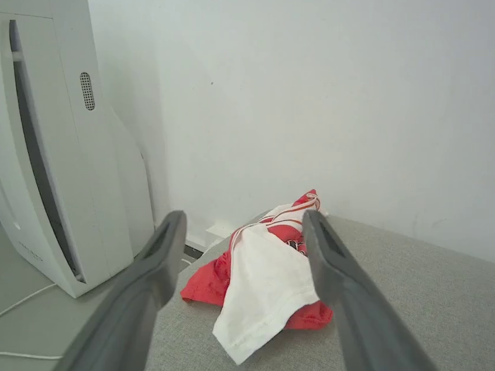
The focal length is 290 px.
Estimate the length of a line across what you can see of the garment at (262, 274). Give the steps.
Real size ~ 12.3 cm
Opposite edges: (240, 228), (289, 328)
Size in pixels = sqrt((289 - 240)**2 + (328 - 228)**2) = 111 px
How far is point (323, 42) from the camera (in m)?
0.550
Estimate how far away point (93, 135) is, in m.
0.745
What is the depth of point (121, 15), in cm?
81.9
